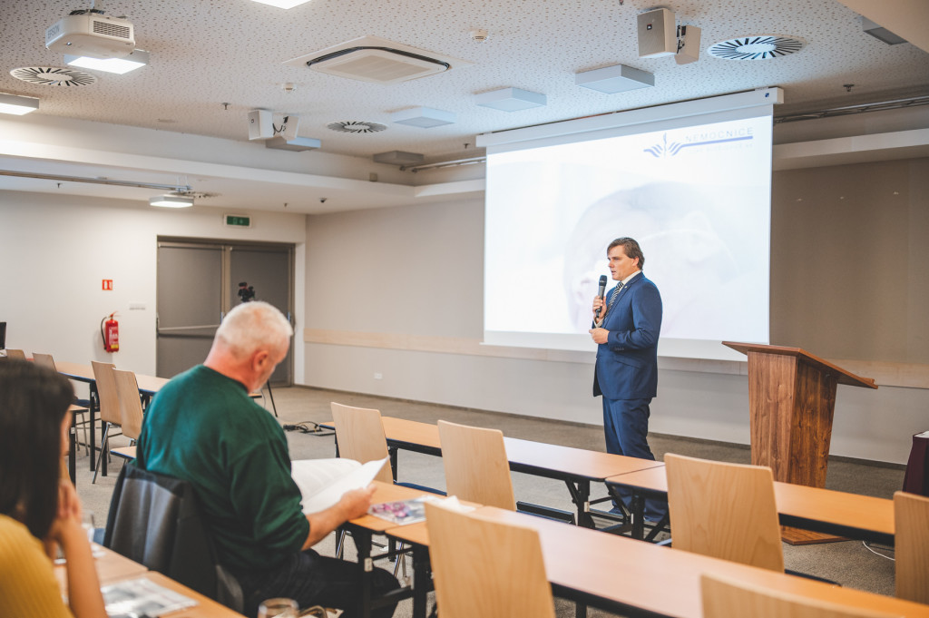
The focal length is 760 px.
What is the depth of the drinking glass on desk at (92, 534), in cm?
188.0
